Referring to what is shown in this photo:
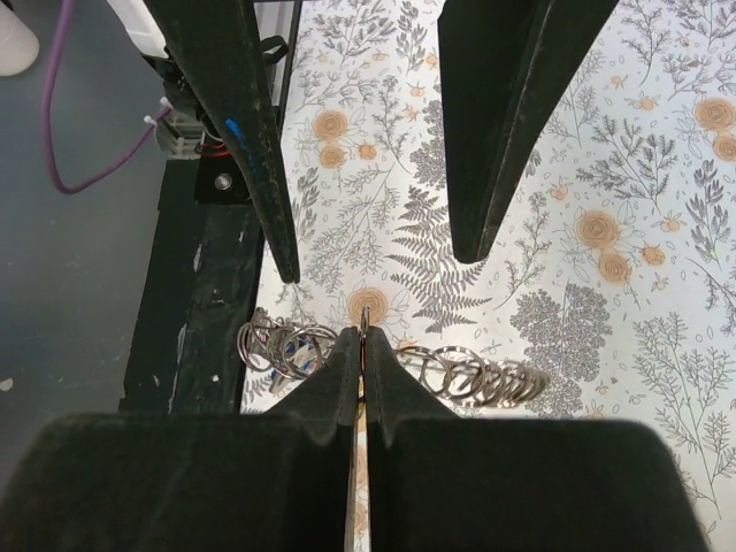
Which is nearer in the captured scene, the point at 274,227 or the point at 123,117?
the point at 274,227

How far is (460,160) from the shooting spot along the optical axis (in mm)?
126

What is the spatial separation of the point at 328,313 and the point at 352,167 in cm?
16.3

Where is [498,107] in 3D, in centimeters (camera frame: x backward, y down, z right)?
(-10.2, -3.9, 2.9)

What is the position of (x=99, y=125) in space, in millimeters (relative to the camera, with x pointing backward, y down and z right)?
(-549, -191, -331)

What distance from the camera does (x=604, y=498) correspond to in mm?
30

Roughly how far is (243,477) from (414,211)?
44.8 centimetres

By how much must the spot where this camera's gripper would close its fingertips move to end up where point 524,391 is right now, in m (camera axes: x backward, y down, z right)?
(-0.255, 0.080, 0.142)

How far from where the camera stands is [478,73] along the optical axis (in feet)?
0.358

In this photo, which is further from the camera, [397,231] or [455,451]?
[397,231]

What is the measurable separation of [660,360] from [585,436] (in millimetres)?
444

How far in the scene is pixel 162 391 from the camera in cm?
44.2

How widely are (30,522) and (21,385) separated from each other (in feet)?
1.831

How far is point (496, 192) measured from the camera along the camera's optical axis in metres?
0.114

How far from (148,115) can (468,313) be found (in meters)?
0.445

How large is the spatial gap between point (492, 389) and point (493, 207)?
0.323m

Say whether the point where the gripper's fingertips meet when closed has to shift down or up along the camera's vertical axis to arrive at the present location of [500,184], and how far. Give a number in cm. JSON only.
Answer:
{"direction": "up", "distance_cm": 4.3}

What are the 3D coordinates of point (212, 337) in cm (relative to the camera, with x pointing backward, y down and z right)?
(-45.5, 5.7, -15.7)

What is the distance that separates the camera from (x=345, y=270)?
45.7cm

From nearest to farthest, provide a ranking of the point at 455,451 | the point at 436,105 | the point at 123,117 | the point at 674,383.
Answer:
1. the point at 455,451
2. the point at 674,383
3. the point at 436,105
4. the point at 123,117

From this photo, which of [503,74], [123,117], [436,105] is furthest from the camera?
[123,117]

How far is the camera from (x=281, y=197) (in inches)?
4.13

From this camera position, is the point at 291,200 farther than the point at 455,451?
Yes

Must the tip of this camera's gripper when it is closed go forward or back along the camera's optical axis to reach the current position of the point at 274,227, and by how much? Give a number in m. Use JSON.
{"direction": "back", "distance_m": 0.039}

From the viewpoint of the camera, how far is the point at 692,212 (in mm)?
434

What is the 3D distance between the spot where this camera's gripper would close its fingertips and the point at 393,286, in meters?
0.299

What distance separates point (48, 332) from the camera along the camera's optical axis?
1.566 feet
